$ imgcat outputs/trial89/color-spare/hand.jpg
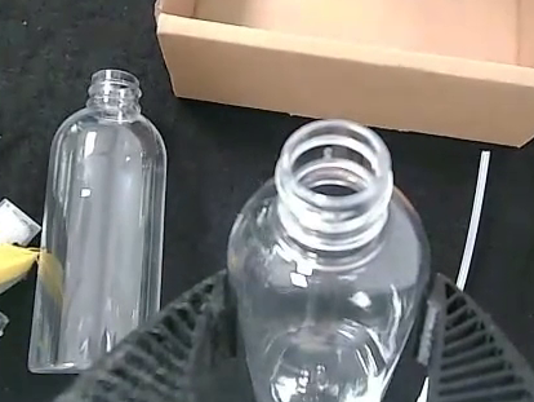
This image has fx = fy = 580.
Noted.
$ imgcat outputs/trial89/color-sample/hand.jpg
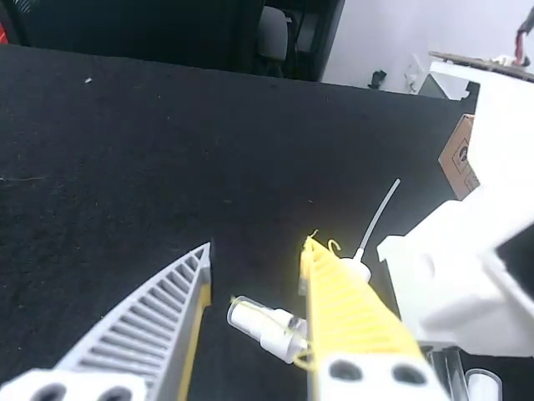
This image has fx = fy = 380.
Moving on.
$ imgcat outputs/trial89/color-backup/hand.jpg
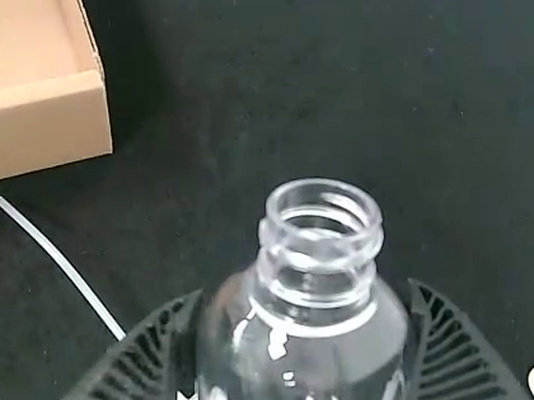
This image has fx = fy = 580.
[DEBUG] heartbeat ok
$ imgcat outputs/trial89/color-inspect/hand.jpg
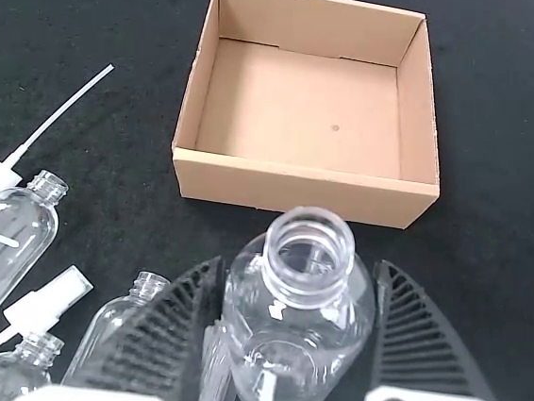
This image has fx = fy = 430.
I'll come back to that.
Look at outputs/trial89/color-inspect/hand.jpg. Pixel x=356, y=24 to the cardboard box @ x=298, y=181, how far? 14.2 cm
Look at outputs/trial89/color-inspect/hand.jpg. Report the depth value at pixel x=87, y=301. 24.9 cm
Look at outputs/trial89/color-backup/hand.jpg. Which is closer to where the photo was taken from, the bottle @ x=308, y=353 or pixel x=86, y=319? the bottle @ x=308, y=353
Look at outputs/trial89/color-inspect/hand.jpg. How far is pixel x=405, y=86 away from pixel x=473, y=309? 15.7 cm
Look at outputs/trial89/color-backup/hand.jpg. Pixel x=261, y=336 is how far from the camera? 10.7 cm
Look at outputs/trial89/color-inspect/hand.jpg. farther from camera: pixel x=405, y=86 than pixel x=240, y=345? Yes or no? yes
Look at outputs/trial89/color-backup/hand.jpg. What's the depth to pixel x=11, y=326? 21.1 cm
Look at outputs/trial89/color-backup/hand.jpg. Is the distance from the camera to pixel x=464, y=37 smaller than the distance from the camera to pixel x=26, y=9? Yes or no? no
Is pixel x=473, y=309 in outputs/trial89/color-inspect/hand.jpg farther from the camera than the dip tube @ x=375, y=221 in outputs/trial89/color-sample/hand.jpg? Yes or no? no
